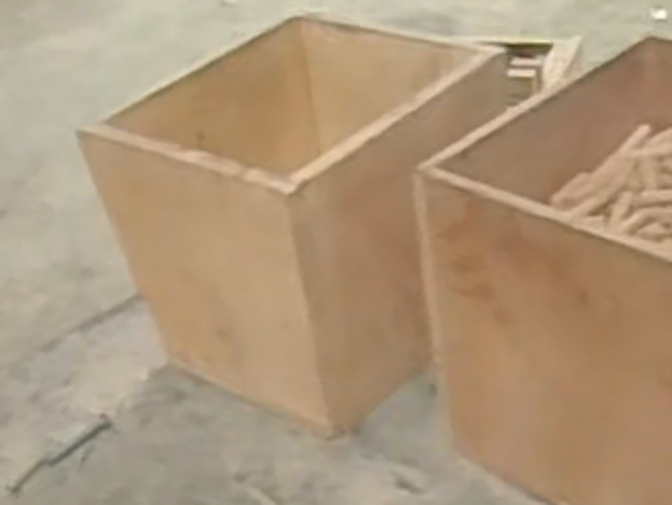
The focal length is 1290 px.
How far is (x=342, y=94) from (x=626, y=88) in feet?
0.836

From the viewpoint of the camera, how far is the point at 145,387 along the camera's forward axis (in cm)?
111.1

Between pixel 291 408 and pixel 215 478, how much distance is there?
3.35 inches

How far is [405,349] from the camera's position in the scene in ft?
3.406

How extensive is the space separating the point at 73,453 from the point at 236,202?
0.279 meters

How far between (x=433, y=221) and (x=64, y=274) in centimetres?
216.8

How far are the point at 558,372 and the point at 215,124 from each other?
1.359 feet

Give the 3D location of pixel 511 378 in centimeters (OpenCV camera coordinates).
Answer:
(11.8, 8.5, 86.2)

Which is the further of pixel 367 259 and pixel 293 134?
pixel 293 134

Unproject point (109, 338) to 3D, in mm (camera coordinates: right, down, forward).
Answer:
(-210, 79, 1183)

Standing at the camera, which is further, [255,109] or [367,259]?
[255,109]

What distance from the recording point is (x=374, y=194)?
934 millimetres

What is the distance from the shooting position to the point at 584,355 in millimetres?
799

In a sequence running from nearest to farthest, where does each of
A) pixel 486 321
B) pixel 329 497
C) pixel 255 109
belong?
pixel 486 321, pixel 329 497, pixel 255 109

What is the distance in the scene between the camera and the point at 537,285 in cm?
80.3

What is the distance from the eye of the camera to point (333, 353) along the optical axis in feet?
3.175

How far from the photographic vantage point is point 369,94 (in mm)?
1102

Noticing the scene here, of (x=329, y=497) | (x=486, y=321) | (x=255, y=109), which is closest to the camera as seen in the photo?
(x=486, y=321)

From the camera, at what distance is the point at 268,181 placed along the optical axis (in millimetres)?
875

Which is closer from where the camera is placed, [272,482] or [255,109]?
[272,482]

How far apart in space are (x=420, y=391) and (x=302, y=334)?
0.489 ft

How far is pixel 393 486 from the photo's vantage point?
0.949 metres

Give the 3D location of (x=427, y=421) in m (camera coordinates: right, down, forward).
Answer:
(0.073, 0.135, 1.025)
